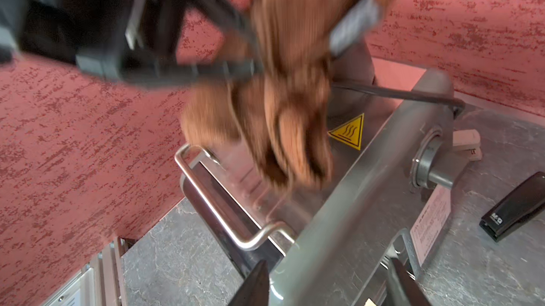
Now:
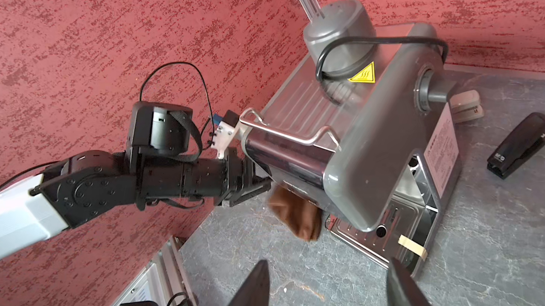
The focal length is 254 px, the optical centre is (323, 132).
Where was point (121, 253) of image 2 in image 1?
[51, 254]
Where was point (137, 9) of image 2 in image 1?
out of view
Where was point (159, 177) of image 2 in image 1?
moved
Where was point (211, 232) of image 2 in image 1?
[162, 241]
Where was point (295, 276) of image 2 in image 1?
out of view
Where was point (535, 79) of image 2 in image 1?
[541, 126]
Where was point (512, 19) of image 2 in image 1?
[528, 57]
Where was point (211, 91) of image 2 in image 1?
hidden
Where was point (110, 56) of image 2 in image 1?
hidden
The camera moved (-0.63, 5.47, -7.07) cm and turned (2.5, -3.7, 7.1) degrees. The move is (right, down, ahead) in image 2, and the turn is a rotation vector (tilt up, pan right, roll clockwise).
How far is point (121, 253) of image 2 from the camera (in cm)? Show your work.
Match in image 1: (51, 254)
Lens distortion: small, but non-square pixels can throw off triangulation
Depth by eye ≈ 63.5 cm
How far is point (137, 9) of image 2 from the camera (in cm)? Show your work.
Match in image 1: out of view, so can't triangulate
Depth by eye ≈ 53.7 cm
